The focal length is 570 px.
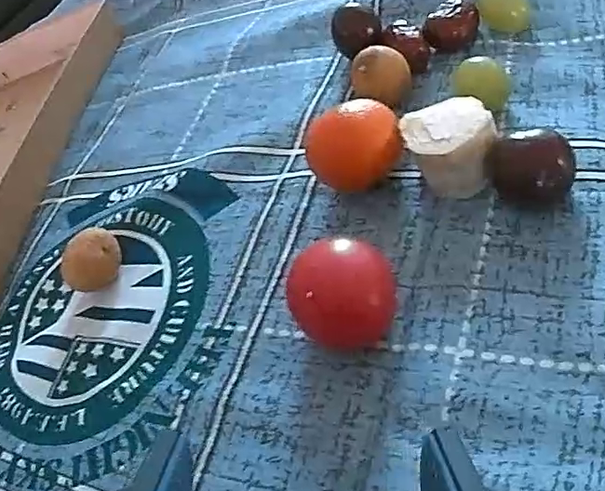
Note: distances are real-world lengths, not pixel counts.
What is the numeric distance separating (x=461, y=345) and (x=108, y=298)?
0.146 meters

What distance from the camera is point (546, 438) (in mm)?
132

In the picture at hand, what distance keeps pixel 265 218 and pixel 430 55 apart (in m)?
0.104

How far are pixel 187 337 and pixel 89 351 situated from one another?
4.7cm

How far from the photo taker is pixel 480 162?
0.600ft

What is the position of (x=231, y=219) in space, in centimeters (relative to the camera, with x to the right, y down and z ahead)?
(-2.9, -1.1, 23.1)

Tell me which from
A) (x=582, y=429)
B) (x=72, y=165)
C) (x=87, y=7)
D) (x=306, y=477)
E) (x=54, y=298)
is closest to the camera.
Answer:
(x=582, y=429)

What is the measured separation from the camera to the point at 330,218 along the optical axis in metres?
0.212

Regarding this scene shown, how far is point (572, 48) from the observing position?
8.72 inches

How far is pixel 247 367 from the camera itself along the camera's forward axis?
0.183 m

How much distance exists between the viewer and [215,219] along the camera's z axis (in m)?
0.235

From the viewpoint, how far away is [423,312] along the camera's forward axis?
0.561 ft

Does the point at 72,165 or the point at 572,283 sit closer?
the point at 572,283

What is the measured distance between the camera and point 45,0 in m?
1.154

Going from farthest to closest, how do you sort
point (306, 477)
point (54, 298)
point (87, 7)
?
point (87, 7) → point (54, 298) → point (306, 477)

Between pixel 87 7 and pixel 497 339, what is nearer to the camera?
pixel 497 339

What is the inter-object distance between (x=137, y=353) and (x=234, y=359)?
0.044m

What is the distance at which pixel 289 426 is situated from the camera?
0.164 metres

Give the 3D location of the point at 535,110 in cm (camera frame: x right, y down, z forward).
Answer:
(9.0, -5.4, 20.6)

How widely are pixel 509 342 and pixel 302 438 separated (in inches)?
2.59

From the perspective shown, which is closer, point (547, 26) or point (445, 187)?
point (445, 187)

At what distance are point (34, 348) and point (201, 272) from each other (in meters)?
0.086

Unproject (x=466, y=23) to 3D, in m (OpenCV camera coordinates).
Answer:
(0.074, -0.102, 0.239)
